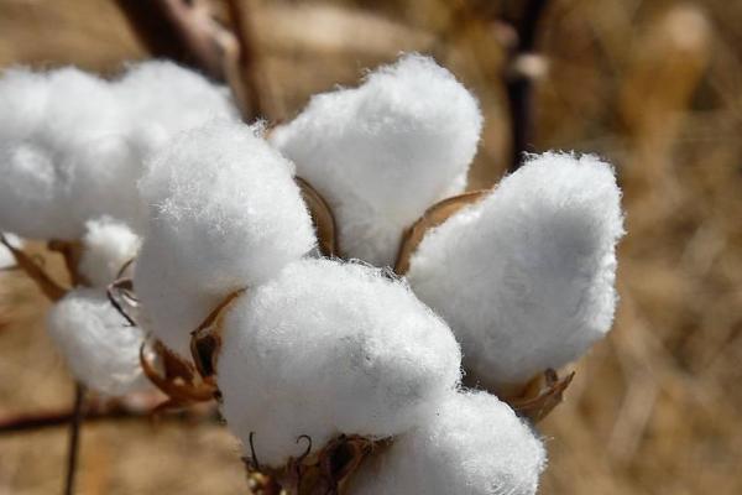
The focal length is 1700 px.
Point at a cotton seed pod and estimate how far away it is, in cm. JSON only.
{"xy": [330, 358], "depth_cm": 26.8}
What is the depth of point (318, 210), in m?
0.304
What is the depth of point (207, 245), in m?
0.277
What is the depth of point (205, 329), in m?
0.285
